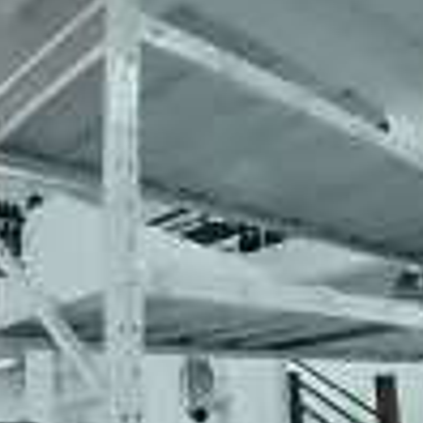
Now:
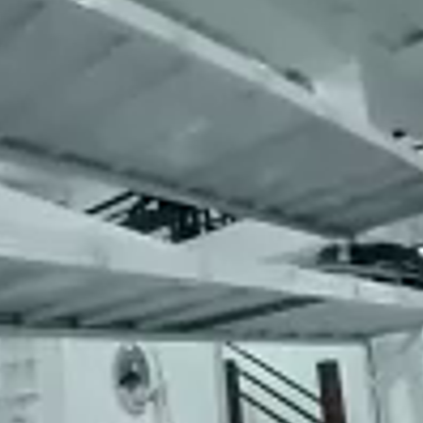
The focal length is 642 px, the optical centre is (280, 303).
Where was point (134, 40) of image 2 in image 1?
[263, 103]
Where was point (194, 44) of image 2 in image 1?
[312, 106]
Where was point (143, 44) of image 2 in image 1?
[269, 106]
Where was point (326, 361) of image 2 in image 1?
[384, 375]
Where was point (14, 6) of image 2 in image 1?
[166, 74]
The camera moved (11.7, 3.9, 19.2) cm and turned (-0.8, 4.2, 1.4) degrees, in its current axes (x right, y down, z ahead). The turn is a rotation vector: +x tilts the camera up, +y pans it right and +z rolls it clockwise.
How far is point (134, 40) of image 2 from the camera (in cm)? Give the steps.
Match in image 1: (263, 103)
Lens distortion: too large to triangulate
Estimated depth ≈ 107.1 cm
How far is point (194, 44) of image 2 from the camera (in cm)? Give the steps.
Match in image 1: (312, 106)
Lens distortion: too large to triangulate
Estimated depth ≈ 112.5 cm
